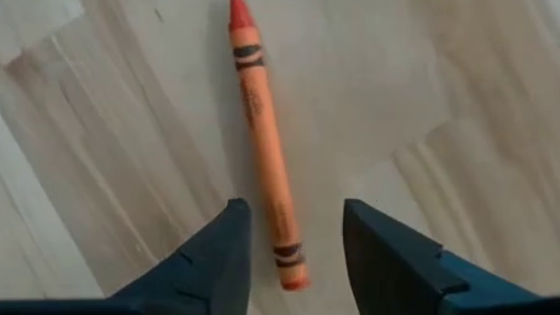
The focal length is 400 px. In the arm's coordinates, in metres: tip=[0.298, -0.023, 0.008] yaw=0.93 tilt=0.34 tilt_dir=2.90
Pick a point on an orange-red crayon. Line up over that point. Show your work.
Orange-red crayon: pixel (246, 35)
Spot straight below the gripper: (306, 203)
Gap right in the picture: about -0.018 m
Gap up in the picture: about 0.050 m
Picture right, in the arm's axes = (cos(yaw), sin(yaw)) = (cos(0.93), sin(0.93)) = (0.598, 0.802)
Picture up, in the arm's axes = (-sin(yaw), cos(yaw)) = (-0.802, 0.598)
Move = gap right * picture right + gap up * picture up = -0.018 * (0.598, 0.802) + 0.050 * (-0.802, 0.598) = (-0.051, 0.015) m
Goal = tip + move = (0.298, -0.023) + (-0.051, 0.015) = (0.247, -0.008) m
Distance to move = sqrt((-0.051)^2 + 0.015^2) = 0.053 m
Lined up before moving (within 0.02 m)? 0.053 >= 0.02, so no
